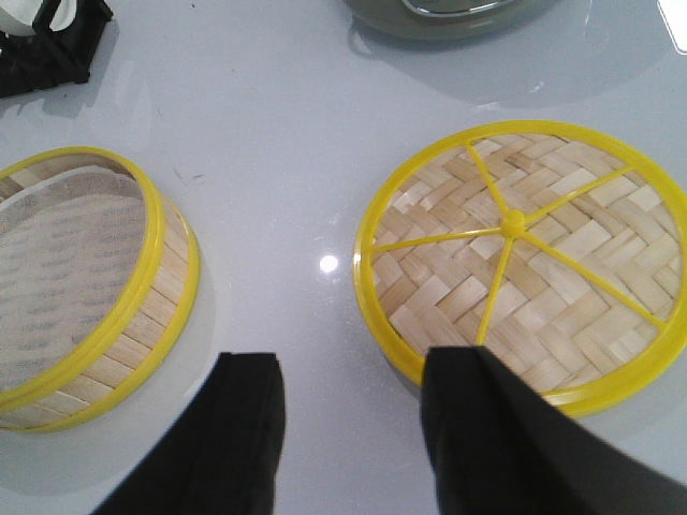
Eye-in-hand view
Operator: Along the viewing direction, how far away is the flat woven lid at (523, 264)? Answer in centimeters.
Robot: 32 centimeters.
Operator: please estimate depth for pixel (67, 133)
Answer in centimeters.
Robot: 57 centimeters.
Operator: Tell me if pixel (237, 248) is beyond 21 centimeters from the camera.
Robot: Yes.
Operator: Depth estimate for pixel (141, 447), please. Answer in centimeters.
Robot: 37 centimeters.
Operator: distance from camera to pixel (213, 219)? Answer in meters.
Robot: 0.46 meters.
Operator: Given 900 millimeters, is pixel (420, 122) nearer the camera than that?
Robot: Yes.
